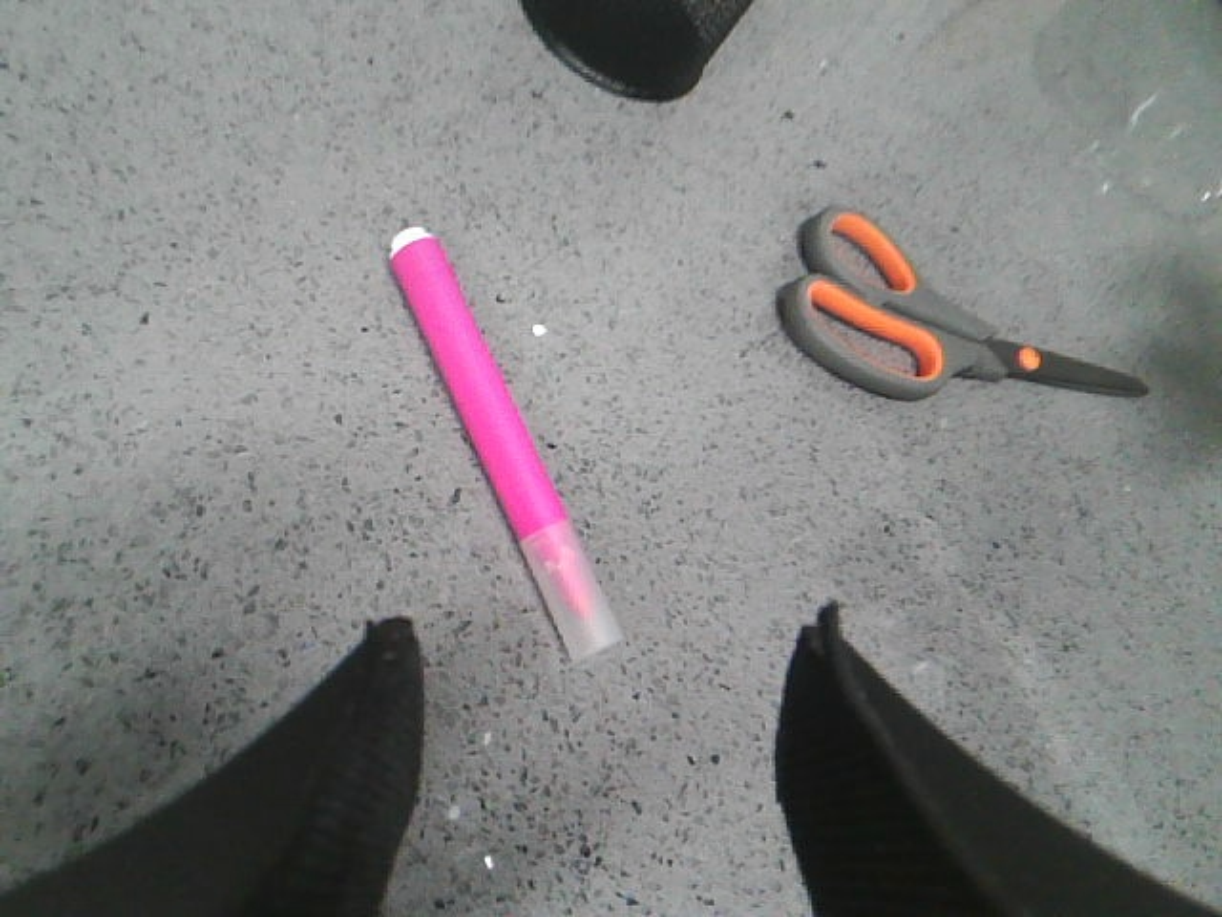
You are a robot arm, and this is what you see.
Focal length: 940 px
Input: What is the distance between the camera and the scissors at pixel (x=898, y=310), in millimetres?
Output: 365 millimetres
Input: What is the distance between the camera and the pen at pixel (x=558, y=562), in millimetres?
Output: 251 millimetres
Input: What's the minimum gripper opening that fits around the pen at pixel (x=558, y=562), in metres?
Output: 0.015 metres
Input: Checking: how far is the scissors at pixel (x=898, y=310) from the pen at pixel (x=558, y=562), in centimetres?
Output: 18.8 centimetres
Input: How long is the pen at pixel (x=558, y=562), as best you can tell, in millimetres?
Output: 132 millimetres
